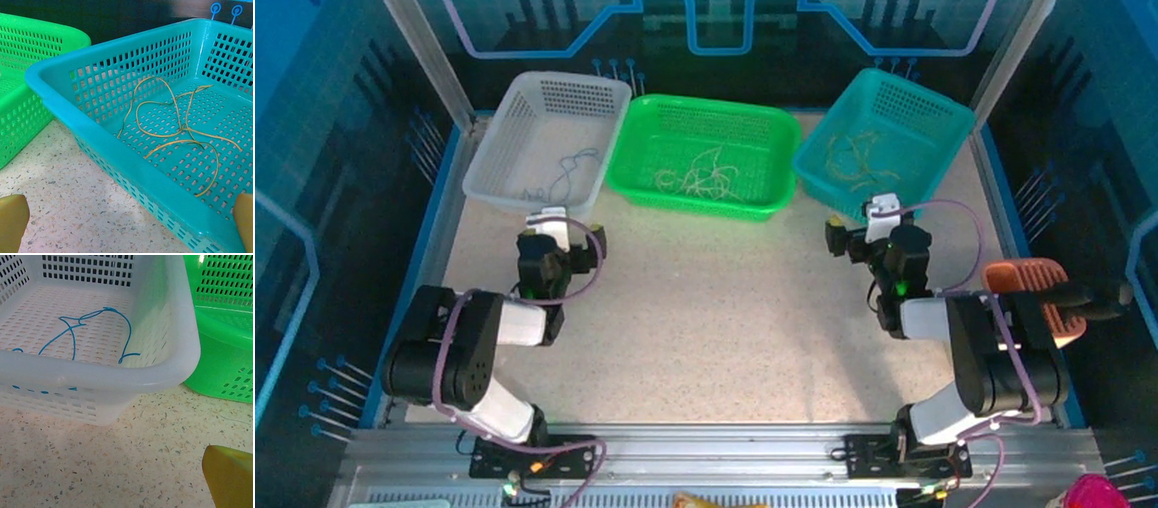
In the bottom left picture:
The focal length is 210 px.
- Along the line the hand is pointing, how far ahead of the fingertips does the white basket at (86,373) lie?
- about 12 mm
